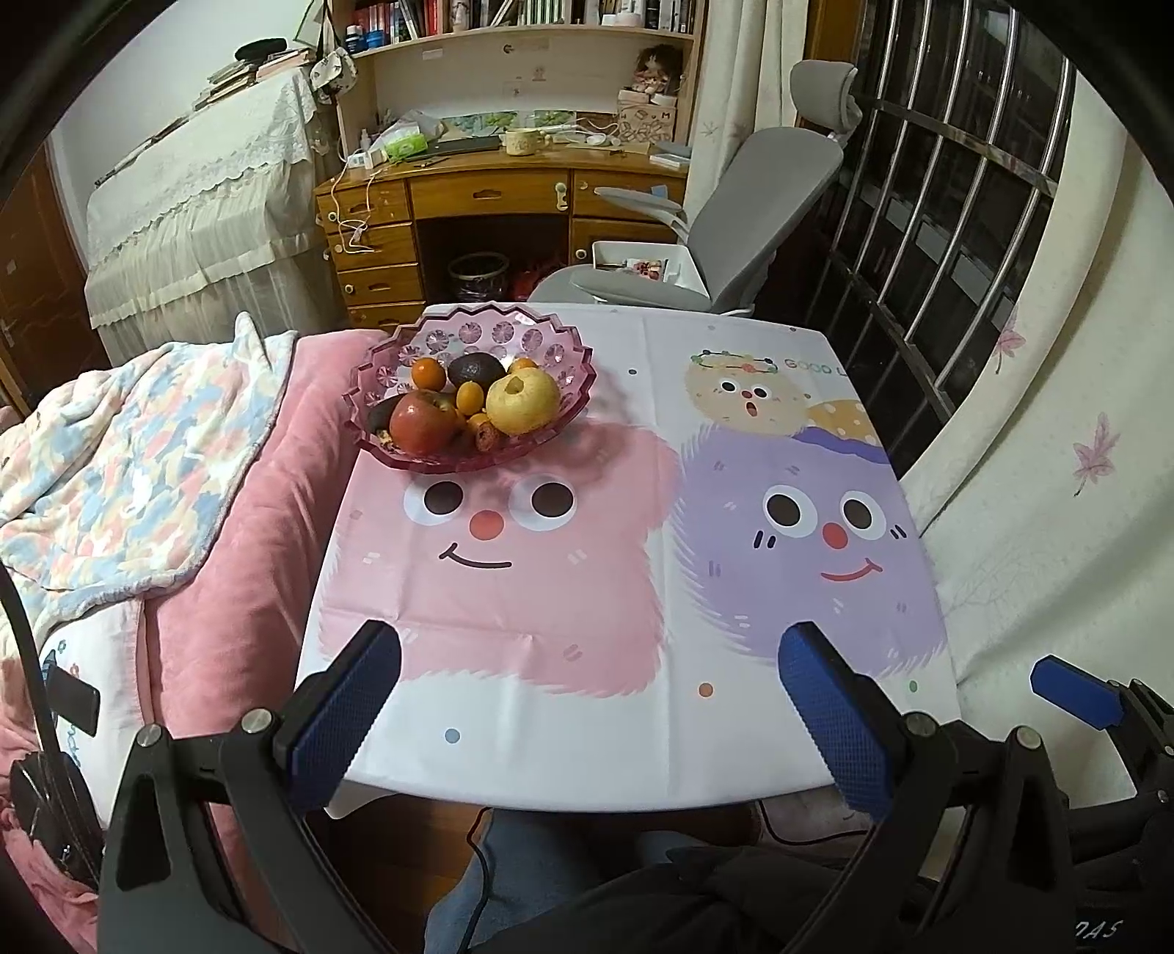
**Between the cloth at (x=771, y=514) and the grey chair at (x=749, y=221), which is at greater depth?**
the grey chair

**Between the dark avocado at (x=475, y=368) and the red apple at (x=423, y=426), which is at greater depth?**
the dark avocado

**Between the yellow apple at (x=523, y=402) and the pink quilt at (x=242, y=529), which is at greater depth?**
the pink quilt

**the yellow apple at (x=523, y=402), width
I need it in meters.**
about 0.071 meters

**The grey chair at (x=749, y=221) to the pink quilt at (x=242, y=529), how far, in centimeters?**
about 103.3 centimeters

